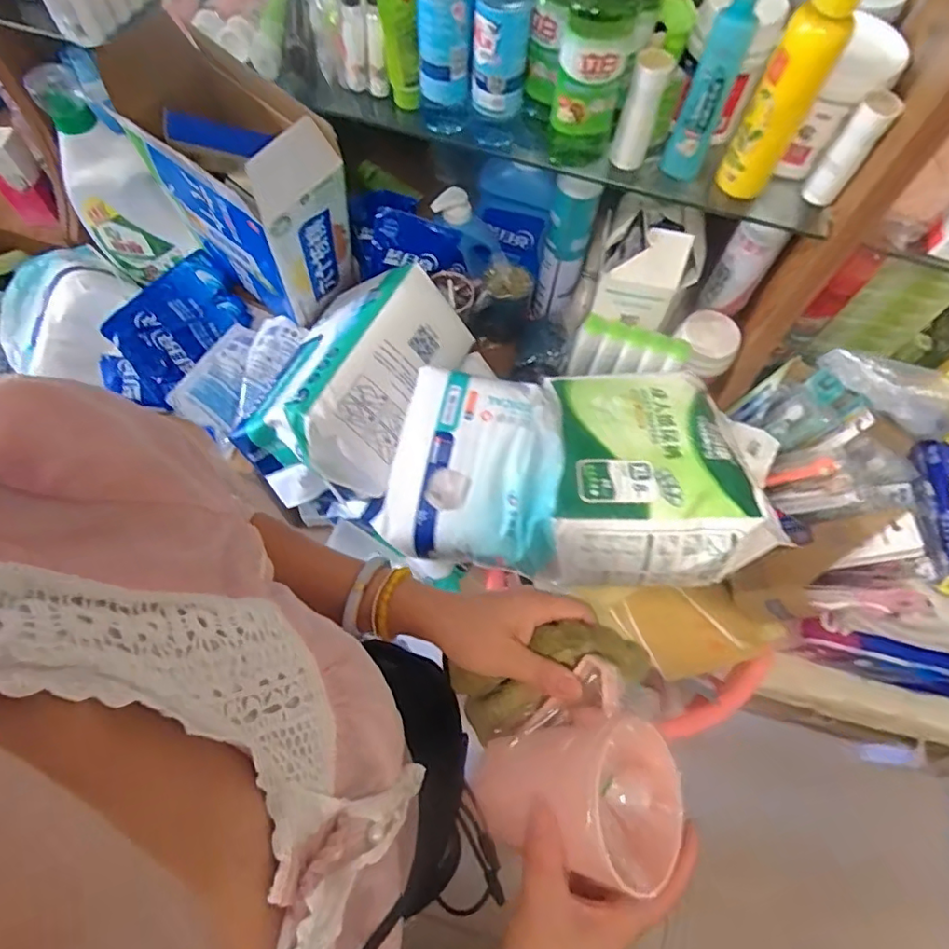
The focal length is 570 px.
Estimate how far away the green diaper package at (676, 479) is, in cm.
73.5
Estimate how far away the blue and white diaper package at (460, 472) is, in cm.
73.3
